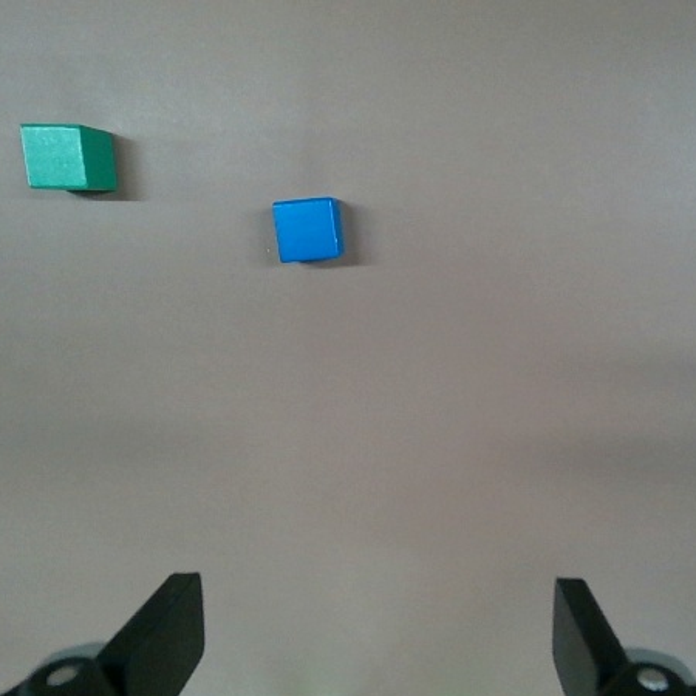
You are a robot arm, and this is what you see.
Q1. If a robot that mixes up left and right were told to grab the one on the left in this view, which of the block @ (68, 155) or the small blue cube @ (308, 223) would it grab?
A) the block B) the small blue cube
A1. B

Q2. Would it be false to say the block @ (68, 155) is to the right of the small blue cube @ (308, 223) from the camera's view?
A) no B) yes
A2. B

